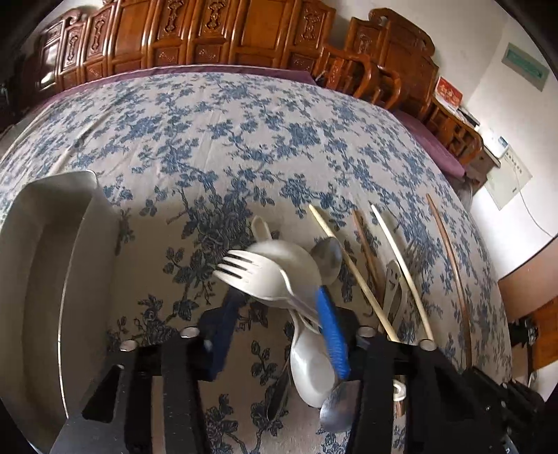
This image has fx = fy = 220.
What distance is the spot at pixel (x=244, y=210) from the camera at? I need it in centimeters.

That's 18.6 cm.

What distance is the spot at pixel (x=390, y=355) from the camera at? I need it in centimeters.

That's 6.2 cm.

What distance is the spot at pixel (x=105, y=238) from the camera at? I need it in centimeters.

That's 11.8 cm.

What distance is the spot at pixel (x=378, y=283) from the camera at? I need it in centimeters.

That's 17.7 cm.

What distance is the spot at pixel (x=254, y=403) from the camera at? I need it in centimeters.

That's 10.7 cm.

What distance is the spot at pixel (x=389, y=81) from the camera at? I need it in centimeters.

That's 55.1 cm.

